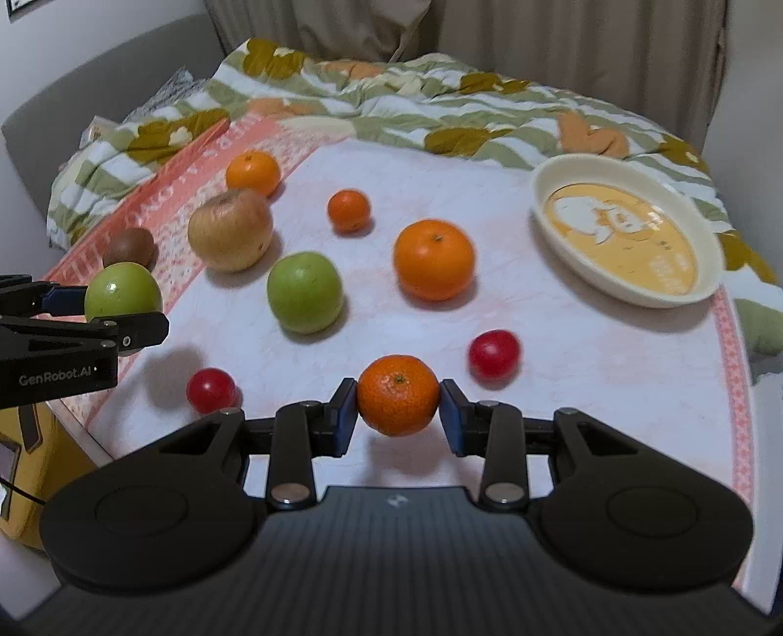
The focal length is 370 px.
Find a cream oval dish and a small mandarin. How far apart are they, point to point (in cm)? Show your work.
Cream oval dish: at (548, 186), depth ≈ 32.1 cm
Small mandarin: at (398, 394), depth ≈ 12.9 cm
Difference in the image plane ≈ 20.6 cm
Depth difference = 32.1 - 12.9 = 19.2 cm
Total distance = √(difference in the image plane² + depth difference²) = √(20.6² + 19.2²) = 28.2 cm
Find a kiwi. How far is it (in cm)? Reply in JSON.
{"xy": [128, 246], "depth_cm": 27.6}
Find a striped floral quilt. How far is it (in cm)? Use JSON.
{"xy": [441, 118], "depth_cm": 86.8}
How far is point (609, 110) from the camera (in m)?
0.95
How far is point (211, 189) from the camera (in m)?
0.38
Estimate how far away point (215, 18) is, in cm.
117.3
